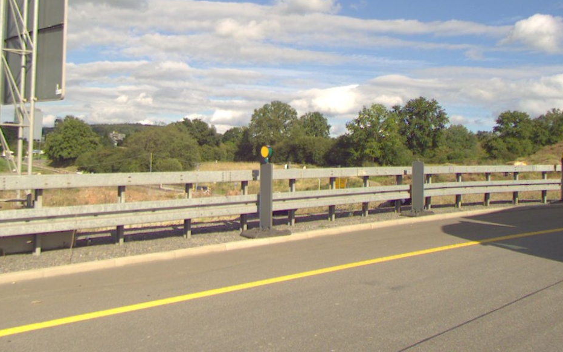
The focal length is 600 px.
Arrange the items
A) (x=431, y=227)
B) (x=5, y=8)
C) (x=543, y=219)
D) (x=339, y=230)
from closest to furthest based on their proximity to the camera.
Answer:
(x=5, y=8) → (x=339, y=230) → (x=431, y=227) → (x=543, y=219)

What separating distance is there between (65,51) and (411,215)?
8.73 meters

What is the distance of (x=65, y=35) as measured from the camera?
749 cm

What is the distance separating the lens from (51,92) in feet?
25.6

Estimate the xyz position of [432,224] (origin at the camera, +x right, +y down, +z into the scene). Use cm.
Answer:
(306, 95, 1288)

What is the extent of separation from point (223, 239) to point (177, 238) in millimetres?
722

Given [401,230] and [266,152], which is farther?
[401,230]

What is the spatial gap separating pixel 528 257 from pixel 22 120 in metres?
7.36

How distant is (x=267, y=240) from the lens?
9.79m

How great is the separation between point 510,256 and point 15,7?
807 cm

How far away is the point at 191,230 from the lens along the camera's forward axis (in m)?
10.1

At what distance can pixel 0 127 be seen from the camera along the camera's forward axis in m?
7.80

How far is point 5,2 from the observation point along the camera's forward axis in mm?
7816

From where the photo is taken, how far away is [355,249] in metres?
9.42

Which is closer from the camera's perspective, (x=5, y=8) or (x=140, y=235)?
(x=5, y=8)

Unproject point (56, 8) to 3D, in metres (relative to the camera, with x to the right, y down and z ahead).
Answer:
(-3.02, -2.16, 7.68)

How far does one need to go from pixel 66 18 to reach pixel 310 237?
5351mm

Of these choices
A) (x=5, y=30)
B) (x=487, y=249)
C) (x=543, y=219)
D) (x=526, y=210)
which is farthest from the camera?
(x=526, y=210)

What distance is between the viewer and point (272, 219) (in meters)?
12.2

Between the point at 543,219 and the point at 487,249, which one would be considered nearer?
the point at 487,249

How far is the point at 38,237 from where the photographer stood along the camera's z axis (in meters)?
7.72

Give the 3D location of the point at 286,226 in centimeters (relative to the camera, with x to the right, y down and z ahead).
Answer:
(5, 90, 1139)

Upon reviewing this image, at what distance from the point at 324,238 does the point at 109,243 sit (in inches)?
148
